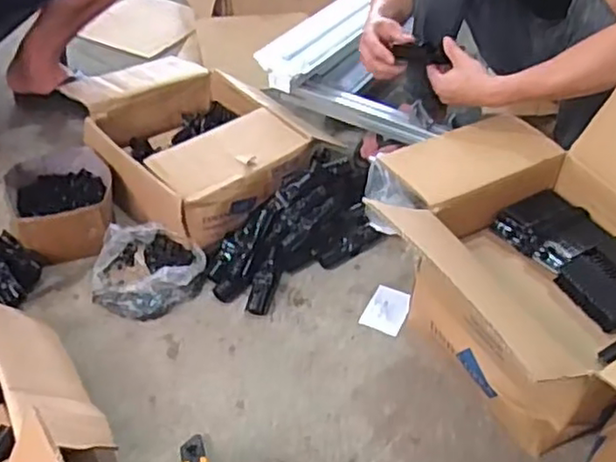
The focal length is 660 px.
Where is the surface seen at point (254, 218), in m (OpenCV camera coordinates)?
(-0.089, -0.020, 1.155)

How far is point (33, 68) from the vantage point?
1455 mm

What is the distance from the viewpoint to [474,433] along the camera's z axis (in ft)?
3.01

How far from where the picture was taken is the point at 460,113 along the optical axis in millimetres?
1411

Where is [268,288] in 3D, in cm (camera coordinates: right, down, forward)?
(-6.3, 9.6, 109.9)

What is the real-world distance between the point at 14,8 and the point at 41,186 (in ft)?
1.11

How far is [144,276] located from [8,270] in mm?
202

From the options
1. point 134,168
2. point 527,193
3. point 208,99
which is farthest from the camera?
point 208,99

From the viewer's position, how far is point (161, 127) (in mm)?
1372

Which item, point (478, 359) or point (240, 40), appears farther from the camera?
point (240, 40)

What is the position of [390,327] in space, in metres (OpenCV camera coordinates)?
(0.135, 0.159, 1.059)

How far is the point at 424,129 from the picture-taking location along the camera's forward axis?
4.055ft

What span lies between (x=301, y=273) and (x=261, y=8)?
0.88m

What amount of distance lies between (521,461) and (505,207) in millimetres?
371

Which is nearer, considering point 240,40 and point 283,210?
point 283,210

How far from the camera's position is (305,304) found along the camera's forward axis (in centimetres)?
109.8

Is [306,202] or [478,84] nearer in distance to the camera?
[478,84]

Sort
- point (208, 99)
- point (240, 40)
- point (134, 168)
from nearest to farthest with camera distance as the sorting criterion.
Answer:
point (134, 168) → point (208, 99) → point (240, 40)

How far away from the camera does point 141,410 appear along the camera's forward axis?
95.0cm

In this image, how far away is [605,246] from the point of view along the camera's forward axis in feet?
3.00

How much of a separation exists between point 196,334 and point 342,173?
404 millimetres

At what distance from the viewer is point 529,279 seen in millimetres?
905

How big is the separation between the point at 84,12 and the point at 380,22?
0.63 m
